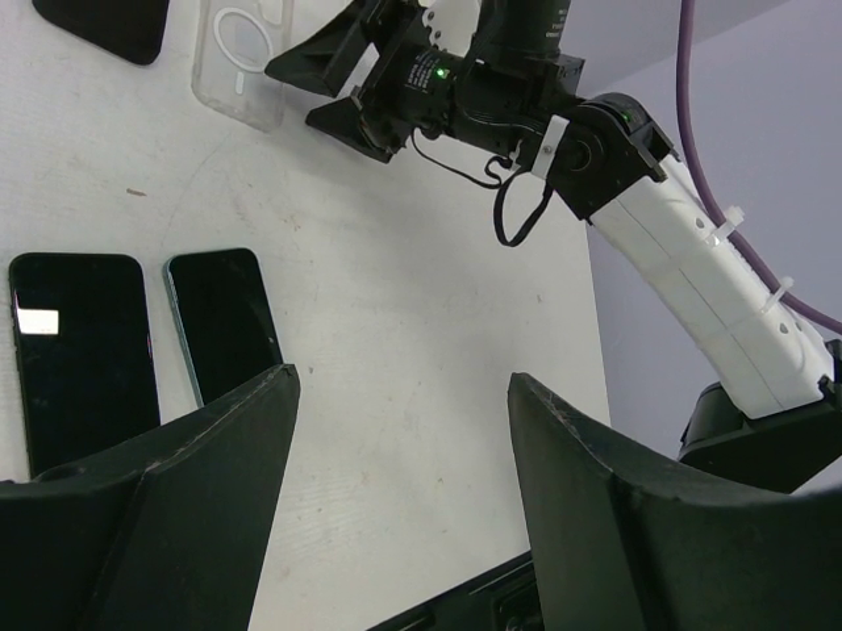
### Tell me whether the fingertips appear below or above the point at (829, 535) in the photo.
above

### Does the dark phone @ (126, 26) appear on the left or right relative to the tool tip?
left

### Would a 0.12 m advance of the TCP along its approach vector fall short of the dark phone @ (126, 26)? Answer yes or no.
yes

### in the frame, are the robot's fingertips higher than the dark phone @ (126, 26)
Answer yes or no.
no

